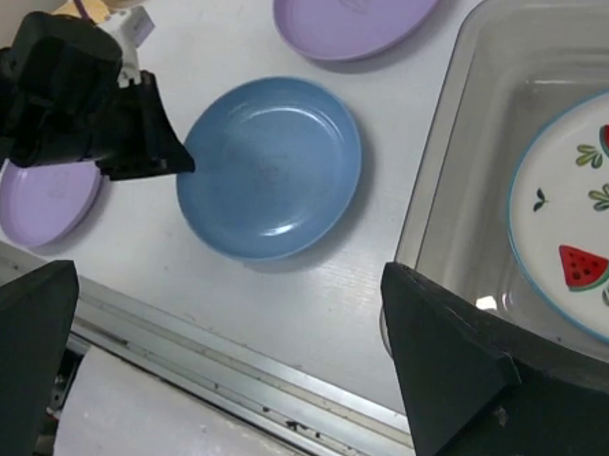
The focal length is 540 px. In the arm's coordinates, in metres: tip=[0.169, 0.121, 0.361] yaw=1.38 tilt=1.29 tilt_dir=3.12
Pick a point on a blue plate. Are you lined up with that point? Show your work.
Blue plate: pixel (273, 145)
Where the gripper would land if it went straight down: (464, 365)
Offset right in the picture ≈ -0.166 m
Offset up in the picture ≈ 0.235 m
Picture right, in the arm's axes = (cos(yaw), sin(yaw)) = (cos(1.38), sin(1.38)) = (0.190, 0.982)
Picture up, in the arm's axes = (-sin(yaw), cos(yaw)) = (-0.982, 0.190)
Move = offset right · picture right + offset up · picture up = -0.166 · (0.190, 0.982) + 0.235 · (-0.982, 0.190) = (-0.262, -0.118) m
Target = tip + move = (0.169, 0.121) + (-0.262, -0.118) = (-0.093, 0.003) m
Length of the move = √((-0.262)² + (-0.118)²) = 0.287 m
Lined up (within 0.02 m)? 0.287 ≥ 0.02, so no
